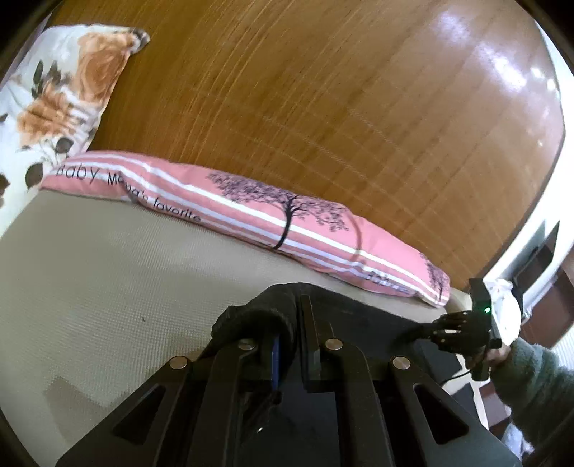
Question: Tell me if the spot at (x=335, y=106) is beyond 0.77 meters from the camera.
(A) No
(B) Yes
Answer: (A)

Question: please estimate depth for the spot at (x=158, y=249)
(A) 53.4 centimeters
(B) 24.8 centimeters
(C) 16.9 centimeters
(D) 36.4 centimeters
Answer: (B)

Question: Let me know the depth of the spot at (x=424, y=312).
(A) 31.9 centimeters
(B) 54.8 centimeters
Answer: (B)

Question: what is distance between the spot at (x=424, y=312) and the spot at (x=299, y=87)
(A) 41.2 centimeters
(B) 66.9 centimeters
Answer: (B)

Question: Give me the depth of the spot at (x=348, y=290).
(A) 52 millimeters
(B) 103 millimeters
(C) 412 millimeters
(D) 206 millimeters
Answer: (C)

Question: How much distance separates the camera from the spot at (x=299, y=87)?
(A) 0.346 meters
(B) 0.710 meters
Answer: (A)

